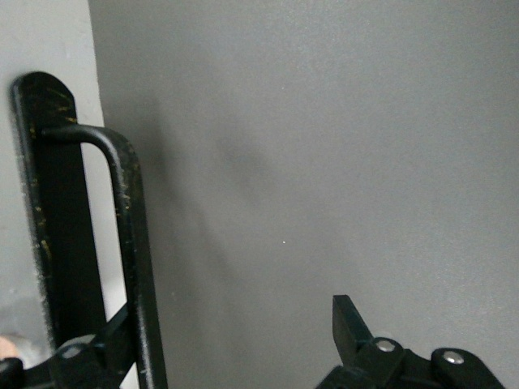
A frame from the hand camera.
Input: Please say if the handle @ (130, 244) is on the left or right of the tool.
Output: Looks like left.
Input: From the camera, how far is the handle @ (130, 244)? No need to be exact.
Output: Looks like 12 cm.
Input: Using the camera on my hand, how far up or down is the handle @ (130, 244) from where I point? No need to be exact.
Output: Looks like 5 cm up.
